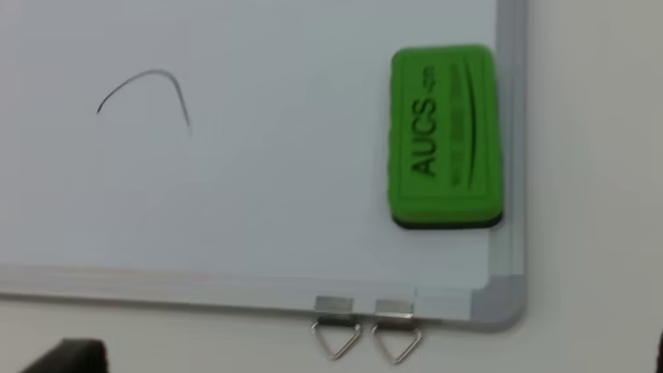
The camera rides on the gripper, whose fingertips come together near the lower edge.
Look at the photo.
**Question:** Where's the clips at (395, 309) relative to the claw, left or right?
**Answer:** Right.

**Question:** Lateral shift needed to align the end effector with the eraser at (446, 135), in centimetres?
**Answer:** Right: 5.3 centimetres.

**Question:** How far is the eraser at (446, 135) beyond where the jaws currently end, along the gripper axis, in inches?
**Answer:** 12.1 inches.

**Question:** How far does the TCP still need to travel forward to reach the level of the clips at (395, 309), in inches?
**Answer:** 9.5 inches.

